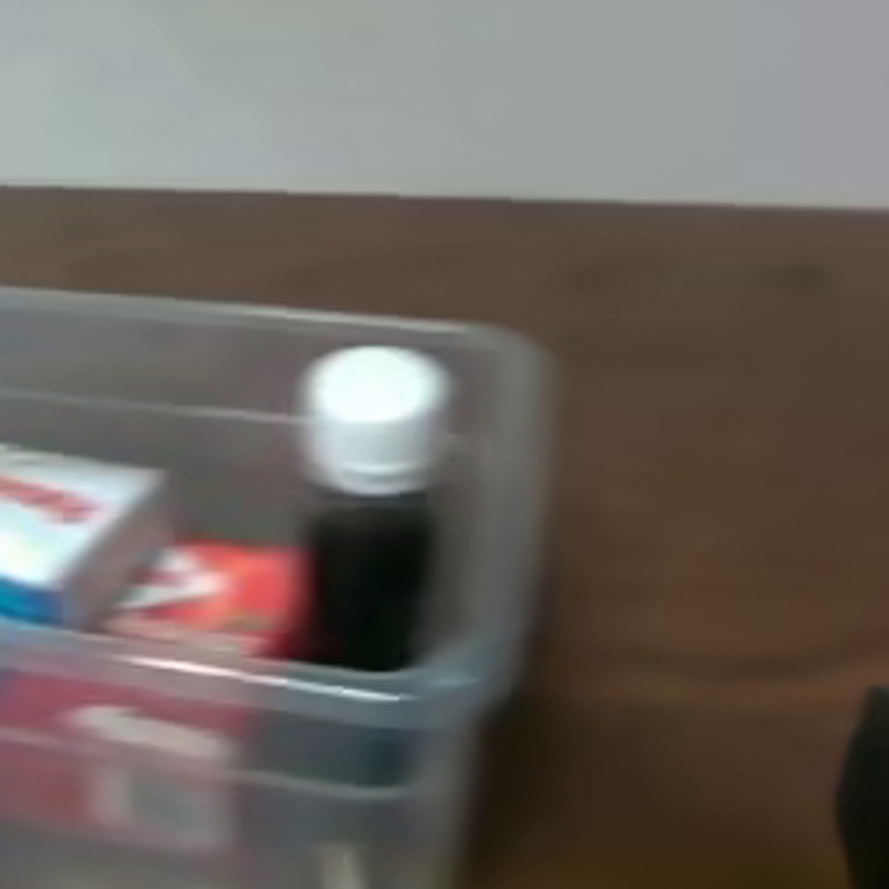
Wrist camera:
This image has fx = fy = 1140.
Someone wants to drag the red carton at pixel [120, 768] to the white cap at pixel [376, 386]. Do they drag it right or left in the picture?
Right

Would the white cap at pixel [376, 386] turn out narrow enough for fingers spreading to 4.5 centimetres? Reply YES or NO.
YES

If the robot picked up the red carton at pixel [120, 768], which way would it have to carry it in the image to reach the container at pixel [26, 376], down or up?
Up

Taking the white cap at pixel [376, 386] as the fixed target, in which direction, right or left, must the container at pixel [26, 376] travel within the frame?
Right

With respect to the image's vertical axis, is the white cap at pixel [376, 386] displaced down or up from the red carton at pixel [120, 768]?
Up

